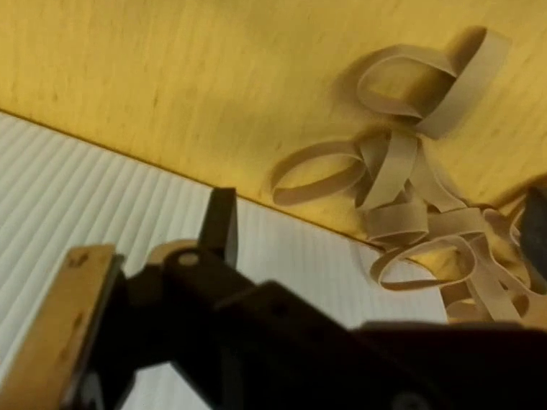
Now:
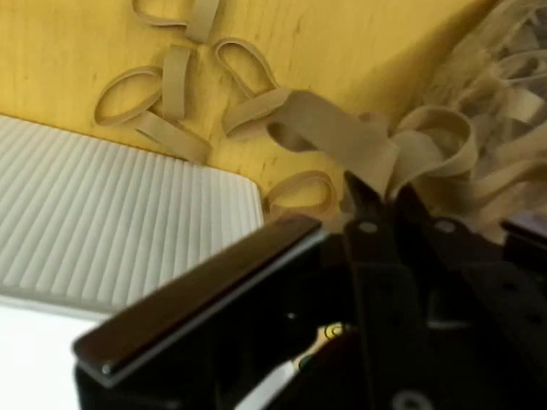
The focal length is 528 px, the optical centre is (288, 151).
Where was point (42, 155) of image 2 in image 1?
hidden
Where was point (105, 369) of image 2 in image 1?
on the gripper
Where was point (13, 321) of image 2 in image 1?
out of view
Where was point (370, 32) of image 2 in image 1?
out of view
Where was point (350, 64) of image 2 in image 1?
out of view
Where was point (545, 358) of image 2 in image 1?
on the gripper
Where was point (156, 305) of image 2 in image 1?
on the gripper
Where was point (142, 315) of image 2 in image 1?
on the gripper
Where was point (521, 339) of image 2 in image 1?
on the gripper
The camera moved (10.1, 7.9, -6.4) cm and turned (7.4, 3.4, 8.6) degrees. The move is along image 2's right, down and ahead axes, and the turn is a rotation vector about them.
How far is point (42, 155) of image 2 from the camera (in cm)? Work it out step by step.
In image 1: hidden, so can't triangulate
Depth ≈ 30.6 cm
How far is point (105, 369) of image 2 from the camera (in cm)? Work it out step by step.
In image 1: it moves with the camera, so can't triangulate
Depth ≈ 8.0 cm
